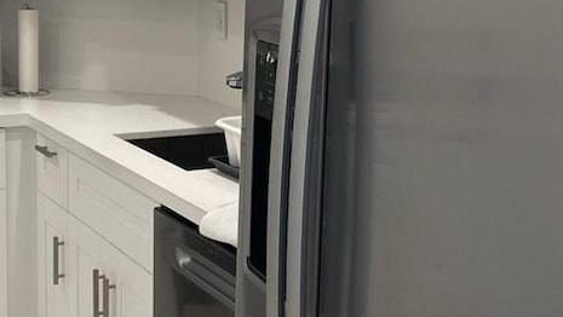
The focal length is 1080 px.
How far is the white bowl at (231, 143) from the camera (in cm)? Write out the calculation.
Edge pixels: (233, 115), (233, 167)
Actual span ~ 11.8 cm
Span in the image = 167 - 115 = 52 px
Distance from the camera = focal length * actual span / span in the image = 1080 * 11.8 / 52 = 245.1 cm
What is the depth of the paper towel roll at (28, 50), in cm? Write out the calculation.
Edge pixels: (28, 7), (28, 95)
Actual span ~ 30.4 cm
Span in the image = 95 - 7 = 88 px
Distance from the camera = focal length * actual span / span in the image = 1080 * 30.4 / 88 = 373.1 cm
